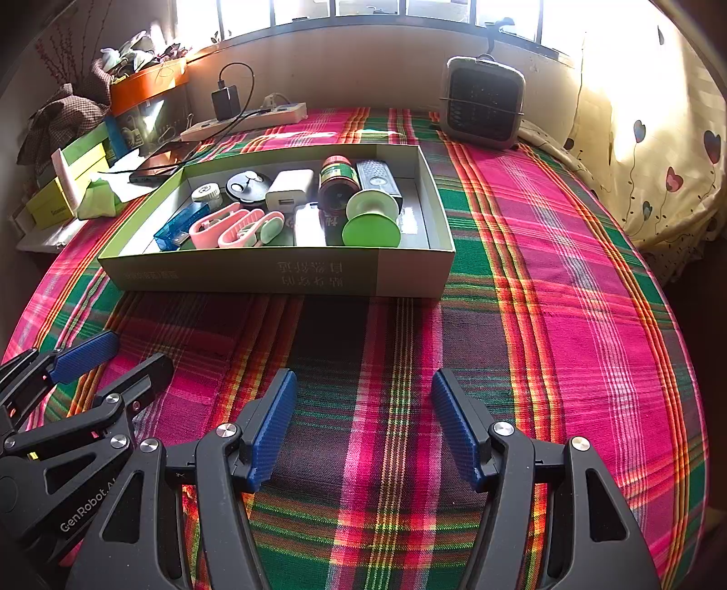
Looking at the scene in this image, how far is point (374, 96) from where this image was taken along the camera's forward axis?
17.92 inches

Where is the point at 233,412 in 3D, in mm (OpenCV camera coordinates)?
(-59, 50, 113)

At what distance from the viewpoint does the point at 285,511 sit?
0.087m

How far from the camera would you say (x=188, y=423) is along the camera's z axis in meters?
0.107

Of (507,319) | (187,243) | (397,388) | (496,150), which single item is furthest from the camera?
(496,150)

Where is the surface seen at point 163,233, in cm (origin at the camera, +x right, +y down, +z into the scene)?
(-15.8, -5.6, 17.7)

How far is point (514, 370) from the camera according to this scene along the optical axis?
12.4 cm

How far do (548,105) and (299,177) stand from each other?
0.556 metres

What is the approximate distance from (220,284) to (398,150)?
0.180 meters

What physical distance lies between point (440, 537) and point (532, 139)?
21.52 inches

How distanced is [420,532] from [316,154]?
0.271 metres

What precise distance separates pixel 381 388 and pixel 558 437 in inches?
3.65

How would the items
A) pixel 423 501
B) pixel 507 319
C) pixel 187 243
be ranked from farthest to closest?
pixel 187 243 > pixel 507 319 > pixel 423 501

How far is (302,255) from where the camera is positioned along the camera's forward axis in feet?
0.425

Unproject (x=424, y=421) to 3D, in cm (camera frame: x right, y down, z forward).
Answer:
(2.7, 5.1, 11.1)

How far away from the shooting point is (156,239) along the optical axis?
6.87 inches

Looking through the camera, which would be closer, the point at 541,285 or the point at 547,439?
the point at 547,439

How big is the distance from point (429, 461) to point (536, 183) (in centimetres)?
31.9

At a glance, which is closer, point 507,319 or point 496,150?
point 507,319

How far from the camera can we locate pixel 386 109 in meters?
0.449

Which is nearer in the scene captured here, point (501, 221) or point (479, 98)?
point (501, 221)

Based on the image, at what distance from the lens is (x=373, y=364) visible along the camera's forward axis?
13.0 centimetres

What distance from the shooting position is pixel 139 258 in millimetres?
132
